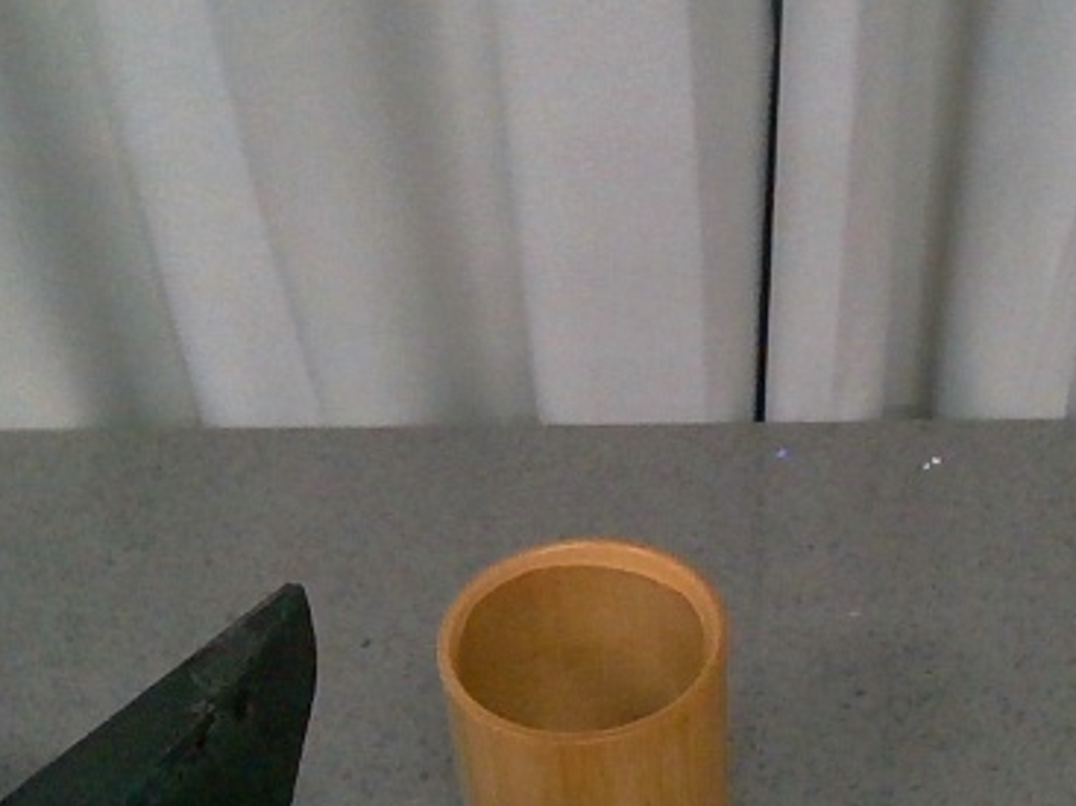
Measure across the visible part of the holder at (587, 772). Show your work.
True size ≈ 7.5 cm
Edge pixels: (464, 785), (728, 778)
Size in pixels = sqrt((728 - 464)^2 + (785 - 778)^2) = 264 px
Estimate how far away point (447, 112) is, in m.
0.608
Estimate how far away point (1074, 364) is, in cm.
65.5
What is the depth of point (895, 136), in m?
0.593
